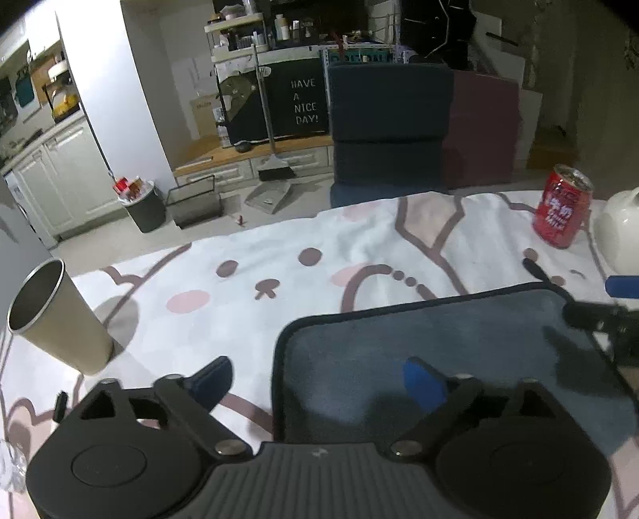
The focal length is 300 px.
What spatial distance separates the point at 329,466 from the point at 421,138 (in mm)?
985

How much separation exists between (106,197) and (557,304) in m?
2.349

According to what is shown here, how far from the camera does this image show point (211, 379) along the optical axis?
0.116 metres

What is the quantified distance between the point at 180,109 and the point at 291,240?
2114mm

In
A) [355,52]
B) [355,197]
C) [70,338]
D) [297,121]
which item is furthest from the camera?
[297,121]

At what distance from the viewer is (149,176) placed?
5.224 feet

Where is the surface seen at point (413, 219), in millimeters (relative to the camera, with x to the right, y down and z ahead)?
(107, -82, 320)

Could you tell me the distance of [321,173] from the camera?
1.762m

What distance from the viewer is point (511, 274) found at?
0.263 meters

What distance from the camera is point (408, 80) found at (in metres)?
0.663

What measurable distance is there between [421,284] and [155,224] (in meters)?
1.827

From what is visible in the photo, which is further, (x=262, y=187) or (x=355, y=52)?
(x=262, y=187)

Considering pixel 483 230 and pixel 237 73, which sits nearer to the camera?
pixel 483 230

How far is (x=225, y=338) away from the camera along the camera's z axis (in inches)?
9.82

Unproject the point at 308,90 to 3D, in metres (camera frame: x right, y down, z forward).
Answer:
(-0.056, -1.152, 1.433)

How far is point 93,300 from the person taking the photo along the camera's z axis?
0.972ft

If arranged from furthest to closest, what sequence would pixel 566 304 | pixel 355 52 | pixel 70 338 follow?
pixel 355 52 → pixel 566 304 → pixel 70 338

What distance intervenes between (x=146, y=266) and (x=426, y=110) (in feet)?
2.810

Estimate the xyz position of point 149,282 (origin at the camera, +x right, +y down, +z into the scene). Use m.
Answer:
(-0.193, -0.010, 0.303)

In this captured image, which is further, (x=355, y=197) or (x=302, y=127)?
(x=302, y=127)

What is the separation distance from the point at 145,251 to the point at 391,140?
4.778 ft

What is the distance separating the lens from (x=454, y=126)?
1305 millimetres

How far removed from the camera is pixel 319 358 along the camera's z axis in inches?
8.71
